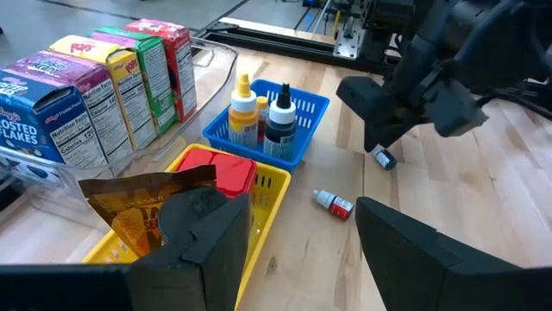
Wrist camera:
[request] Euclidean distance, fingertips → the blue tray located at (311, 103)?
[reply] 12.0 inches
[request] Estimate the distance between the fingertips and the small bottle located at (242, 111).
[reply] 8.1 inches
